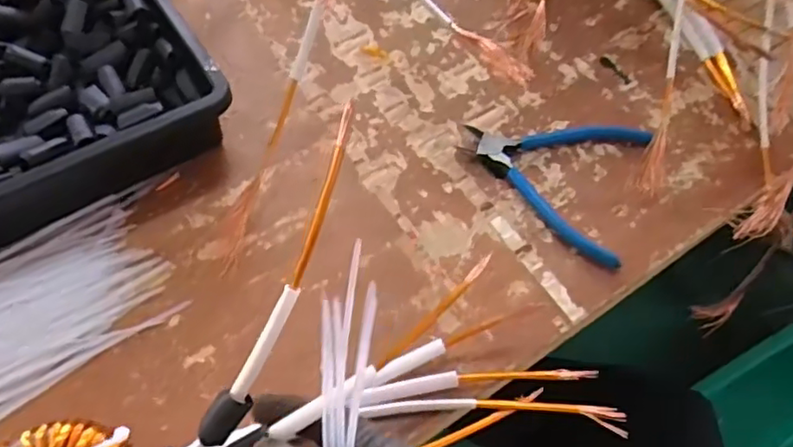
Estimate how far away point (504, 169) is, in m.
0.48
